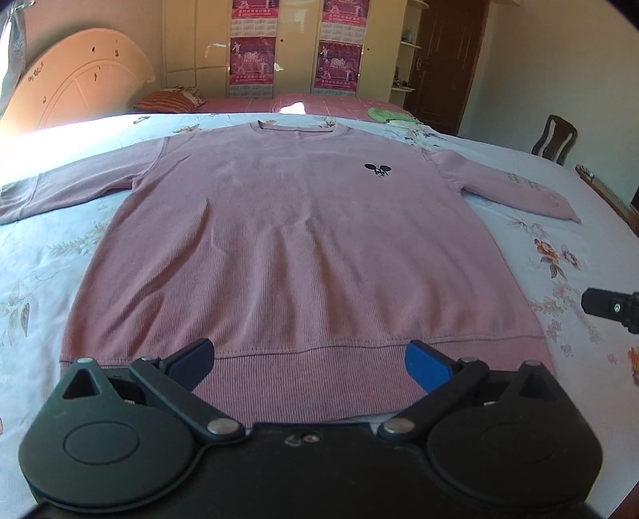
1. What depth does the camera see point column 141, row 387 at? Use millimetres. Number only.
78
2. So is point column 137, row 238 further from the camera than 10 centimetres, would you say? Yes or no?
yes
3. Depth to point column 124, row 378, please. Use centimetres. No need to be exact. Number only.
8
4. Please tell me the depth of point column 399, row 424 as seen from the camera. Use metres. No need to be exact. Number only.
0.06
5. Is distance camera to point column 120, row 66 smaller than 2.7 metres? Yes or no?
yes
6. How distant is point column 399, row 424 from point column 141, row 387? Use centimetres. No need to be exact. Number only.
8
